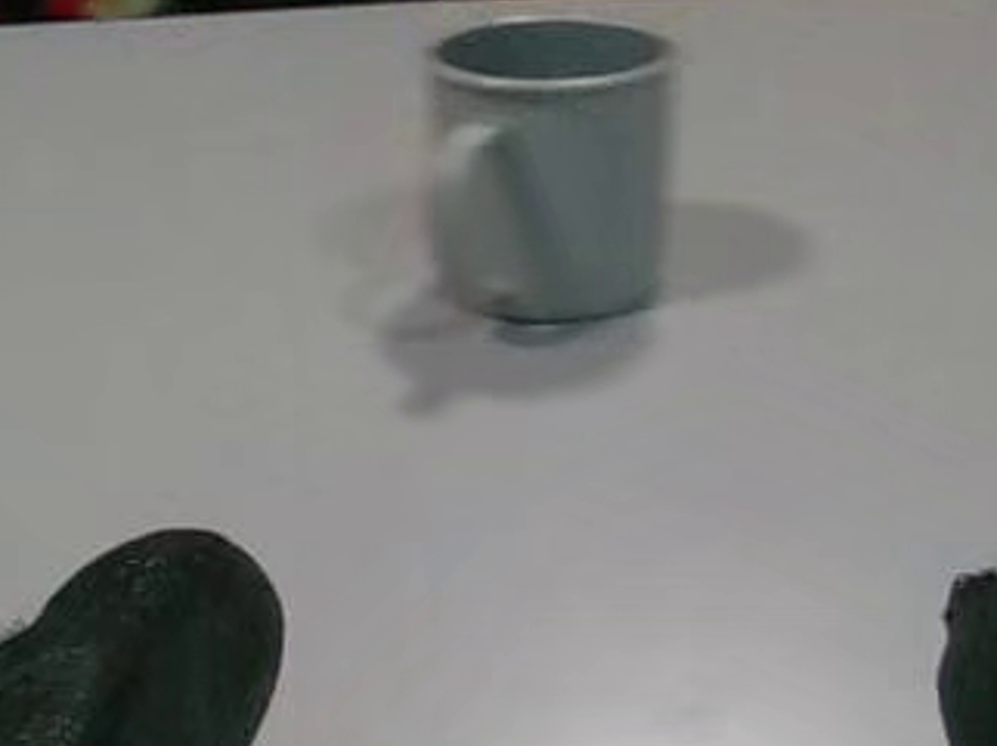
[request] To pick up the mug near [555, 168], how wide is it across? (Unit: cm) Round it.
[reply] 8 centimetres
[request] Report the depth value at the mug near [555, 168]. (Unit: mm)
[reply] 370 millimetres
